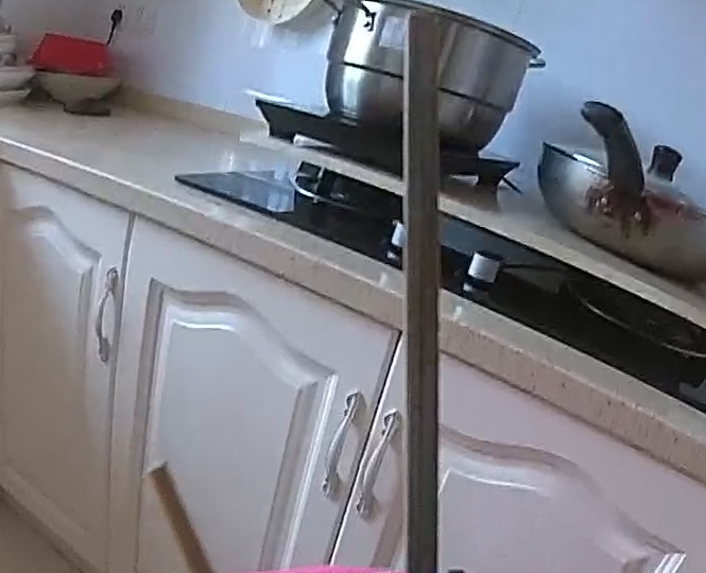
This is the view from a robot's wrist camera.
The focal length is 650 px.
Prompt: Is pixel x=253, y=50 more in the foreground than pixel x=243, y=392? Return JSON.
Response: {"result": false}

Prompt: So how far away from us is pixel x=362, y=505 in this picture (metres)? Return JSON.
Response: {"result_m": 0.710}

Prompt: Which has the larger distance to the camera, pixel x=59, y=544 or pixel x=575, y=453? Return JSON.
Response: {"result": "pixel x=59, y=544"}

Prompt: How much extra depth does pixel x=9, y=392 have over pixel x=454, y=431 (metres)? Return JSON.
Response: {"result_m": 0.454}

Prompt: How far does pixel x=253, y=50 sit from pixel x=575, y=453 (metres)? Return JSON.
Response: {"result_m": 1.161}

